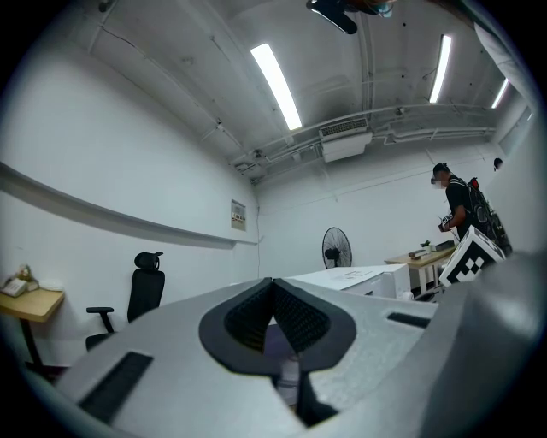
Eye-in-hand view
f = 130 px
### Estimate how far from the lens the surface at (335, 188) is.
8.2 ft.

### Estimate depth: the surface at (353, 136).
6.1 ft.

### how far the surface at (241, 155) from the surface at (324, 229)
7.2 ft.

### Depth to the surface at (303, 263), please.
7.8 ft.

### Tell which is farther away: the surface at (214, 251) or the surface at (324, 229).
The surface at (324, 229).

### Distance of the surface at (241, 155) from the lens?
7.7 ft.

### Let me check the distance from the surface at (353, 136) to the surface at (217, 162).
8.2 ft.

